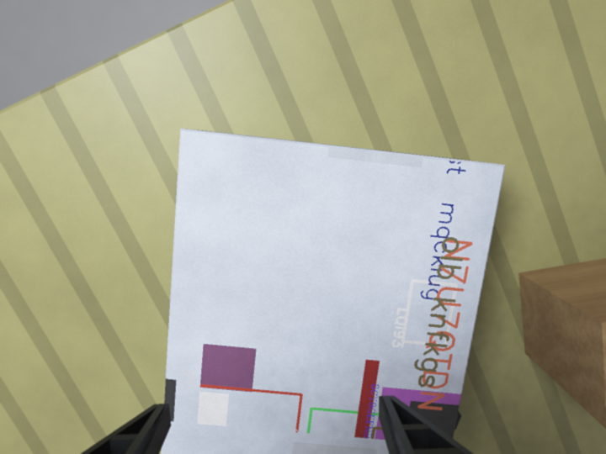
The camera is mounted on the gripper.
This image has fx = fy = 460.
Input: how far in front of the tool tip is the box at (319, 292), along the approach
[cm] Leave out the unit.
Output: 9.2
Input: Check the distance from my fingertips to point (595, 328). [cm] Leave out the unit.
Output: 15.2
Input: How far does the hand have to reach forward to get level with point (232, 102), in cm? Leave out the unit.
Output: 14.4
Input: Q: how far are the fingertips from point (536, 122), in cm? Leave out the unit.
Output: 21.1
